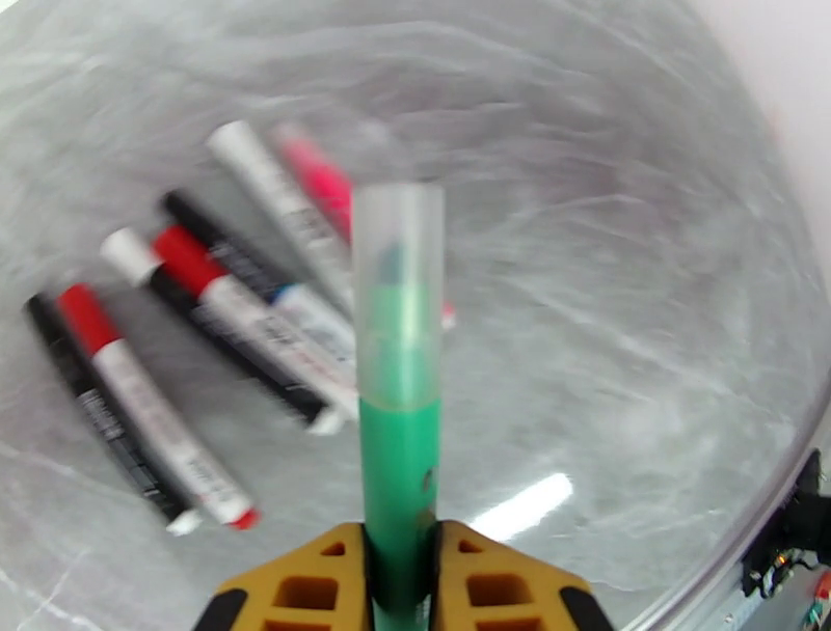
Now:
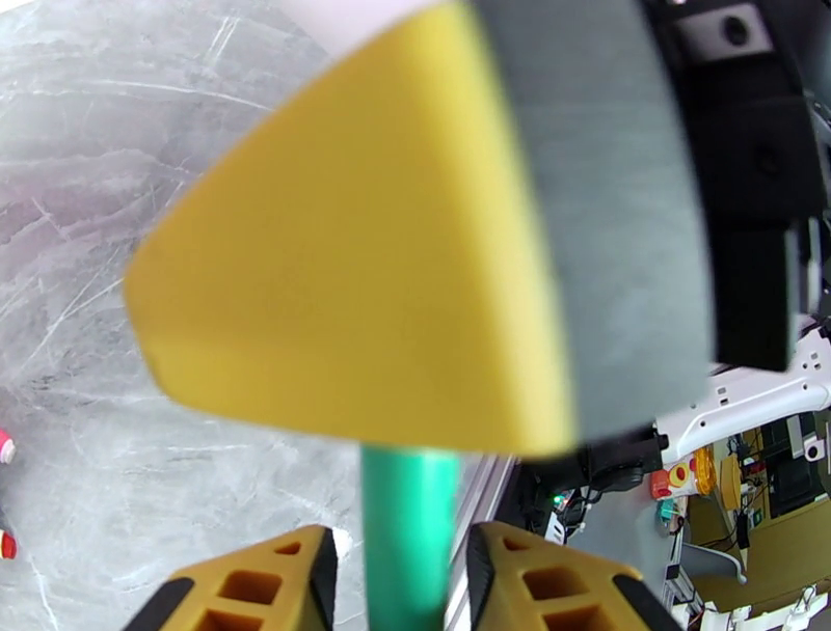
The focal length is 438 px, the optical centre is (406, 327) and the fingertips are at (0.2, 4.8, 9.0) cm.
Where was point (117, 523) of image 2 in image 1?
[524, 433]
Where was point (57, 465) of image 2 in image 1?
[486, 353]
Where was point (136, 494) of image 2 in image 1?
[554, 411]
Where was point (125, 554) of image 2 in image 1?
[517, 467]
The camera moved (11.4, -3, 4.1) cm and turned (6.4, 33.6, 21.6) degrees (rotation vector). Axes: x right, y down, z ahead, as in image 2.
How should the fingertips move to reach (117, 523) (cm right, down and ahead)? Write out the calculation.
Match in image 1: (524, 433)
Lens distortion: too large to triangulate
Depth by eye ≈ 17.9 cm
Right of the camera ≈ -16.0 cm
Down from the camera ≈ 10.9 cm
Offset = (right, down, depth) - fingertips = (-16.0, 10.9, 17.9) - (0.2, 4.8, 9.0) = (-16.2, 6.1, 8.9) cm
Between the fingers? no
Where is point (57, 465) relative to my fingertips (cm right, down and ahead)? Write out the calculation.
Match in image 1: (486, 353)
Lens distortion: too large to triangulate
Depth by eye ≈ 16.7 cm
Right of the camera ≈ -19.2 cm
Down from the camera ≈ 7.6 cm
Offset = (right, down, depth) - fingertips = (-19.2, 7.6, 16.7) - (0.2, 4.8, 9.0) = (-19.4, 2.8, 7.7) cm
Between the fingers? no
